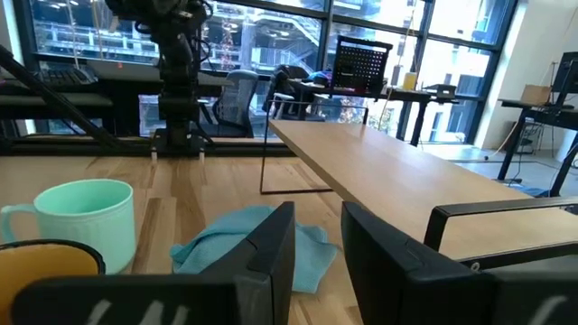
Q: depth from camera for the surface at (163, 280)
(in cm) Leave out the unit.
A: 3.5
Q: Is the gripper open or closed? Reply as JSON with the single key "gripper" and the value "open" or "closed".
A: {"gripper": "open"}
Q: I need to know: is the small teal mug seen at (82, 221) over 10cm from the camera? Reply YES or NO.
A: YES.
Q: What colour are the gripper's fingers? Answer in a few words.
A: Black
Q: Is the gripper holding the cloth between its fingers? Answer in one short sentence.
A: No, the cloth is lying on the table beyond the fingers.
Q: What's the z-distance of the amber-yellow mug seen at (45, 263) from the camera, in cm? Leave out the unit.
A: 22.4
